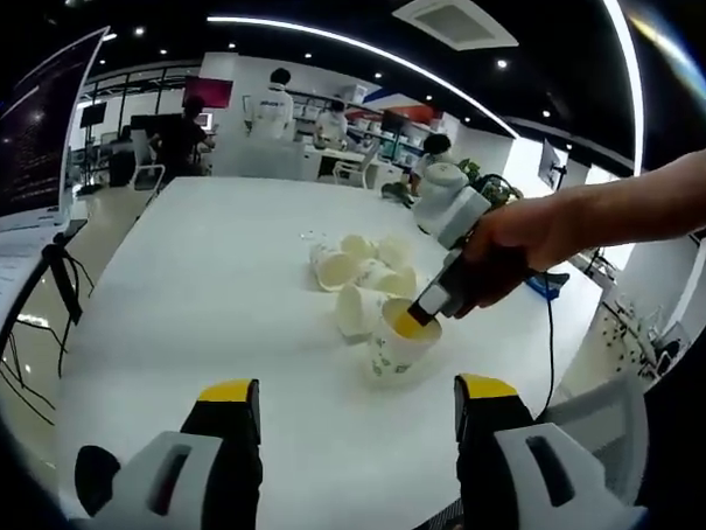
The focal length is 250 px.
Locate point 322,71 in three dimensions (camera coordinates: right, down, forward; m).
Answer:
(-0.654, -4.080, 4.023)

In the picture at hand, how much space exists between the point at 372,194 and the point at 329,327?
982 millimetres

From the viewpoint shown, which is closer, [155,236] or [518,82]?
[155,236]

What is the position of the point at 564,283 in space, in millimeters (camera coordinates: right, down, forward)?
(711, 61, 604)

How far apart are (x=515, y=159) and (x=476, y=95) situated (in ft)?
6.085

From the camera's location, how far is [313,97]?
4237 millimetres

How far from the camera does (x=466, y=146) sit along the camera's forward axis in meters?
5.627

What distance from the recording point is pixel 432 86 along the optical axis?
451.3 centimetres

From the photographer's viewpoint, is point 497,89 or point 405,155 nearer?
point 497,89

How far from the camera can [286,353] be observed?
29.7 centimetres

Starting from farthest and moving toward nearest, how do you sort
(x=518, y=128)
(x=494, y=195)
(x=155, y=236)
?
(x=518, y=128) → (x=494, y=195) → (x=155, y=236)

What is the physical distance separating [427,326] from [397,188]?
3.344 ft

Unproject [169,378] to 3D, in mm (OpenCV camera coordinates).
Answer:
(-213, 131, 205)

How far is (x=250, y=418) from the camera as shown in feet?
0.240

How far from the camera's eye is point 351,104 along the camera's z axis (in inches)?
185.03

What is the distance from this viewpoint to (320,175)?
2.905 metres

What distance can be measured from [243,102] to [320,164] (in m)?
2.629

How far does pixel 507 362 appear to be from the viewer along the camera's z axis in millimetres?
358

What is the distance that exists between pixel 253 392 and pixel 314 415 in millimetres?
177

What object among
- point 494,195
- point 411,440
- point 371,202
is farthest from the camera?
point 371,202

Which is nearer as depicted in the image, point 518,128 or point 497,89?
point 497,89

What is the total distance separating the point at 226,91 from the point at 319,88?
2888mm

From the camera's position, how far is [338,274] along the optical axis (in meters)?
0.415
